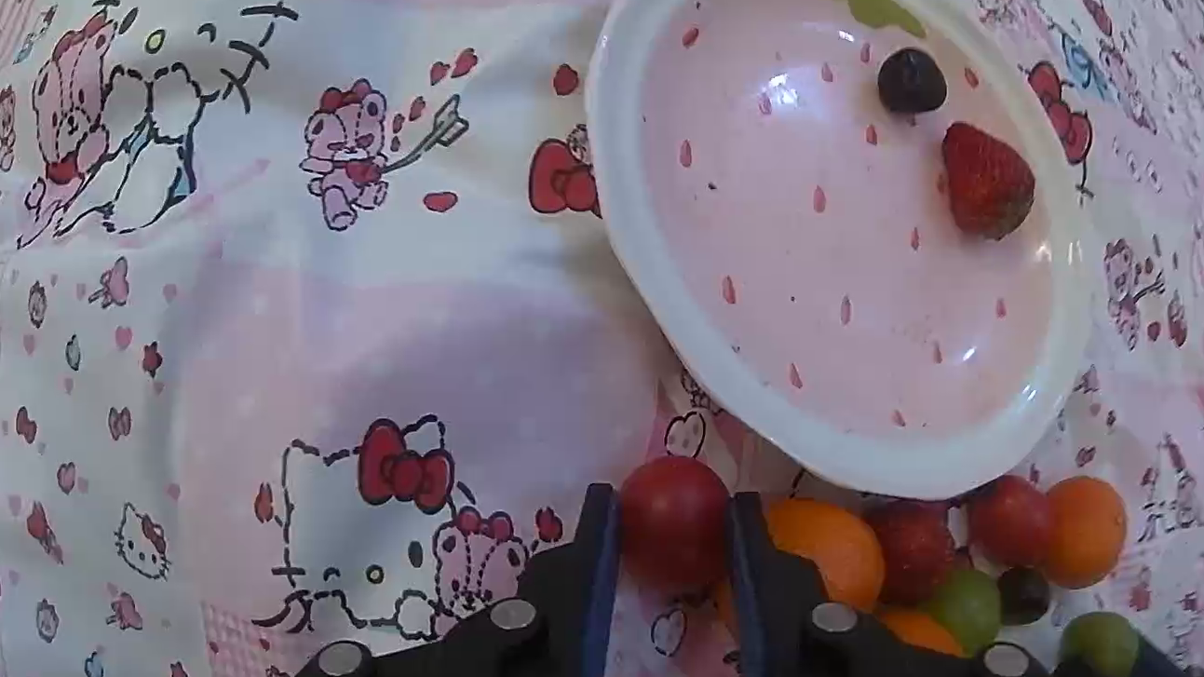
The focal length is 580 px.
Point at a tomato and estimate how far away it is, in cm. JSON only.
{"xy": [674, 502], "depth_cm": 12.2}
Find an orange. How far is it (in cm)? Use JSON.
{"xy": [1088, 535], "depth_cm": 16.0}
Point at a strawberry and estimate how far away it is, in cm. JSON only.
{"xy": [990, 182], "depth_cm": 17.4}
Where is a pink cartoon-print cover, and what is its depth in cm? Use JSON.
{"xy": [286, 333], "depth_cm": 10.6}
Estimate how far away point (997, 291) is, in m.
0.20
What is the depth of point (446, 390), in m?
0.12
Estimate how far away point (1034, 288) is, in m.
0.19
